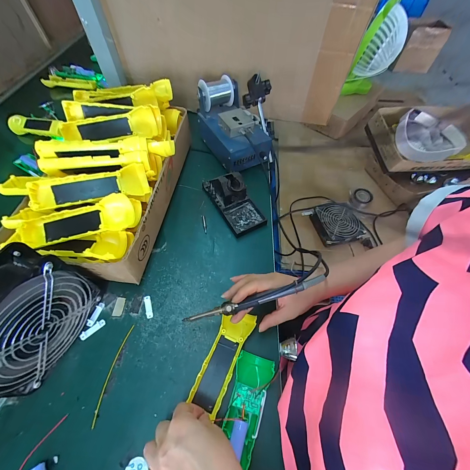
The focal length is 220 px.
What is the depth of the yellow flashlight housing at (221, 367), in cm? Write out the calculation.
Opposite edges: (254, 315), (210, 417)
Actual size ~ 16.4 cm
Size in pixels = sqrt((254 - 210)**2 + (417 - 315)**2) = 111 px
Distance = focal length * actual size / size in pixels = 220 * 16.4 / 111 = 32.5 cm
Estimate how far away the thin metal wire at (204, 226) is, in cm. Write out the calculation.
Opposite edges: (203, 215), (206, 234)
Actual size ~ 3.9 cm
Size in pixels = sqrt((206 - 203)**2 + (234 - 215)**2) = 19 px
Distance = focal length * actual size / size in pixels = 220 * 3.9 / 19 = 45.2 cm
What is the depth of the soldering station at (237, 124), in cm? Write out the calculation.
Opposite edges: (228, 75), (228, 172)
Actual size ~ 23.5 cm
Size in pixels = 172 - 75 = 97 px
Distance = focal length * actual size / size in pixels = 220 * 23.5 / 97 = 53.3 cm
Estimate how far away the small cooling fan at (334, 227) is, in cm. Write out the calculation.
Opposite edges: (326, 203), (348, 243)
Actual size ~ 13.4 cm
Size in pixels = sqrt((348 - 326)**2 + (243 - 203)**2) = 46 px
Distance = focal length * actual size / size in pixels = 220 * 13.4 / 46 = 64.1 cm
